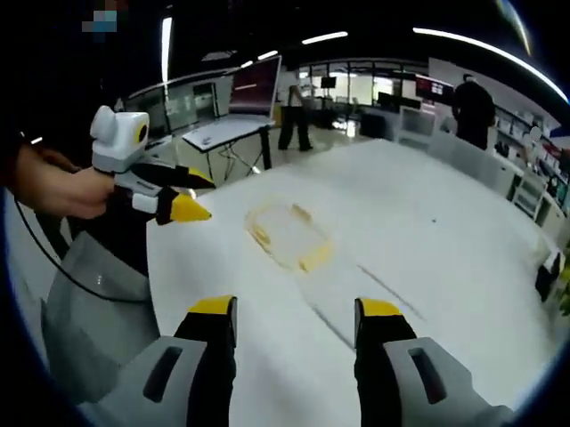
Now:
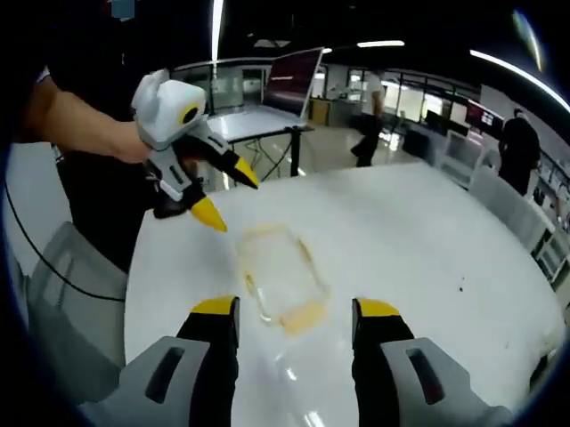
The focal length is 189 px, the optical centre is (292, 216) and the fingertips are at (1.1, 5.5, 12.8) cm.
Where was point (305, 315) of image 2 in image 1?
[317, 255]
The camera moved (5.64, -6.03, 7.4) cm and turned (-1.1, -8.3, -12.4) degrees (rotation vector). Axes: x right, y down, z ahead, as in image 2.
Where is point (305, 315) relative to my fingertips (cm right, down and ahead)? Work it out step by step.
Match in image 1: (317, 255)
Lens distortion: too large to triangulate
Depth by eye ≈ 23.5 cm
Right of the camera ≈ 1.8 cm
Down from the camera ≈ 13.5 cm
From the fingertips = (right, down, depth) − fingertips = (1.8, 13.5, 23.5) − (1.1, 5.5, 12.8) = (0.7, 8.0, 10.7) cm
Is that point where the fingertips would close? no
